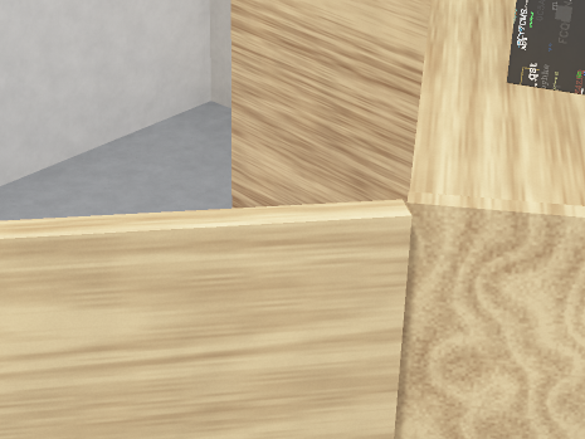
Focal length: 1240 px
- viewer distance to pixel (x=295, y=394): 55 cm
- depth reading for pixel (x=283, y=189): 122 cm
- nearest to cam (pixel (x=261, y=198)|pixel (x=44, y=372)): Pixel (x=44, y=372)
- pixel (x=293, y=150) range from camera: 119 cm
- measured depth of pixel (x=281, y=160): 121 cm
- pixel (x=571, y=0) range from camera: 61 cm
